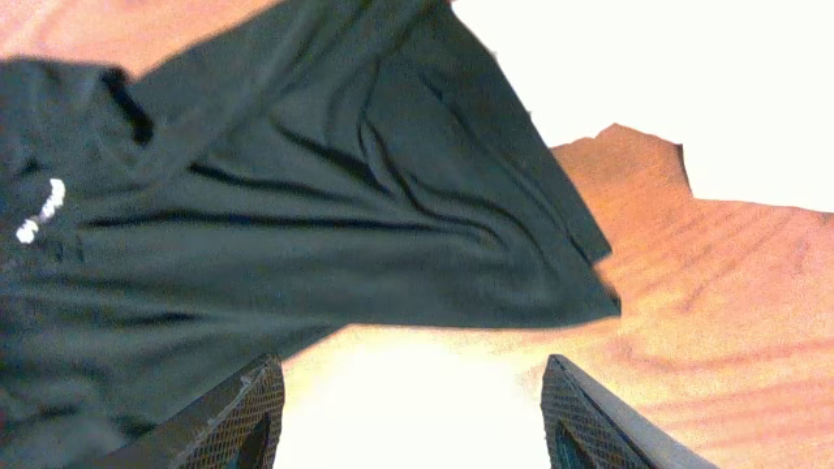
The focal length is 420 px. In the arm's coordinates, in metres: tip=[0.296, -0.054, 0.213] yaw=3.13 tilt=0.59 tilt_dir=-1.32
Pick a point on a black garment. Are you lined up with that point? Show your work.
Black garment: pixel (317, 183)
Going straight down, the gripper lands at: (465, 320)
Gap right in the picture ≈ -0.119 m
Gap up in the picture ≈ 0.108 m
Picture right, in the arm's axes = (cos(yaw), sin(yaw)) = (cos(3.13), sin(3.13)) = (-1.000, 0.012)
Picture up, in the arm's axes = (-sin(yaw), cos(yaw)) = (-0.012, -1.000)
Move = gap right * picture right + gap up * picture up = -0.119 * (-1.000, 0.012) + 0.108 * (-0.012, -1.000) = (0.118, -0.109) m
New position = tip + move = (0.296, -0.054) + (0.118, -0.109) = (0.414, -0.163) m
Distance to move = sqrt(0.118^2 + (-0.109)^2) = 0.161 m
Lined up (within 0.02 m)? 0.161 >= 0.02, so no
